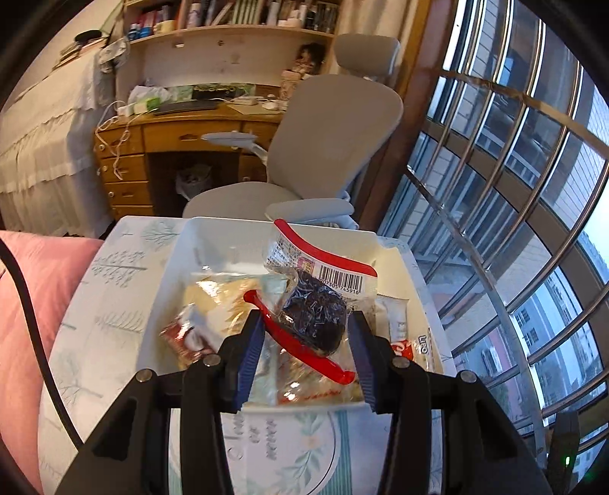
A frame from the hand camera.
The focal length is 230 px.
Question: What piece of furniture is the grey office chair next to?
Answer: A wooden desk

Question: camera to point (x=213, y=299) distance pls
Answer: roughly 0.238m

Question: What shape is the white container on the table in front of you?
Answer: Roughly rectangular, with an open top

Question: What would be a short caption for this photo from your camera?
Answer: Gripper holding a packet in a room

